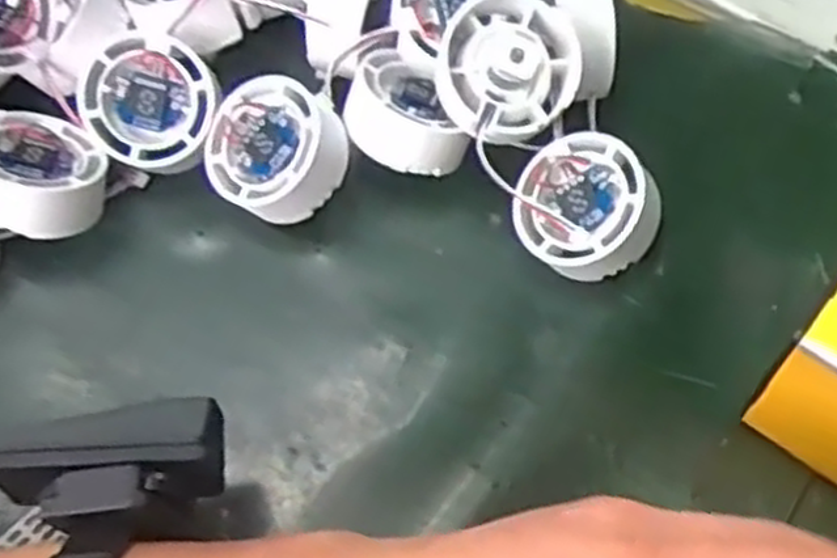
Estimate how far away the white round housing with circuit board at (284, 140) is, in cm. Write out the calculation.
Opposite edges: (276, 74), (276, 225)
Real size ≈ 6.3 cm
Size in pixels = 225 - 74 = 151 px
Focal length ≈ 970 px
Distance = focal length · real size / size in pixels = 970 · 6.3 / 151 = 40.5 cm
